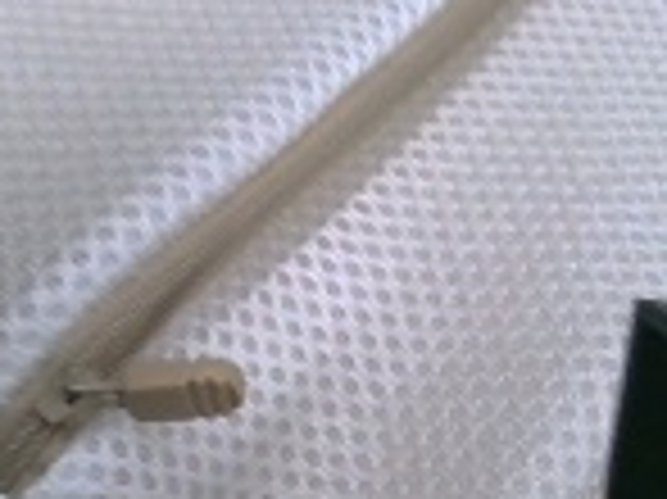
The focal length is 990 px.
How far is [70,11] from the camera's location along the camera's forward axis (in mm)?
174

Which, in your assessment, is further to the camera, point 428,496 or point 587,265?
point 587,265

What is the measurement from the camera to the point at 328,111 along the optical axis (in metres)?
0.175

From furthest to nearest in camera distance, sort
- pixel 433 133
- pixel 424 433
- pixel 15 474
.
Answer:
pixel 433 133 > pixel 424 433 > pixel 15 474

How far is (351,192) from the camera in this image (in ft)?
0.582

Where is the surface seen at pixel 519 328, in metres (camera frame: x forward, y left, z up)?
(0.174, -0.032, -0.014)

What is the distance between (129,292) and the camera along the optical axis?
0.154 meters

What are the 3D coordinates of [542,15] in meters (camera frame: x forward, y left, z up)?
(0.202, -0.039, 0.044)

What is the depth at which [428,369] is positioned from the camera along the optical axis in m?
0.168

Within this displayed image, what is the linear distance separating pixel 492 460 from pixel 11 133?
97 millimetres

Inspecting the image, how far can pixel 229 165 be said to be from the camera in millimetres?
165

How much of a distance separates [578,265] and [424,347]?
0.112 ft

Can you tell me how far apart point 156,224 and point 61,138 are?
0.078 ft

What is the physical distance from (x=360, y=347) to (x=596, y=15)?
0.287 feet

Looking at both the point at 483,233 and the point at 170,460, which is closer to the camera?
the point at 170,460

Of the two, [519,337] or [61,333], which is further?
[519,337]

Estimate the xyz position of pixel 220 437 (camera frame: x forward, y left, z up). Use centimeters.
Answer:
(15.5, 1.8, -3.0)

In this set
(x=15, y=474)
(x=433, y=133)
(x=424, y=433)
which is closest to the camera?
(x=15, y=474)

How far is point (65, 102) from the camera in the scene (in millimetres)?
168

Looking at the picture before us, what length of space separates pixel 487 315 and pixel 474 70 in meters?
0.049

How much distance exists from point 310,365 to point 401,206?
3.5cm

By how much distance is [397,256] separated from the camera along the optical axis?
0.175 meters

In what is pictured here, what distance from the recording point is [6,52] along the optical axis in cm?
16.9
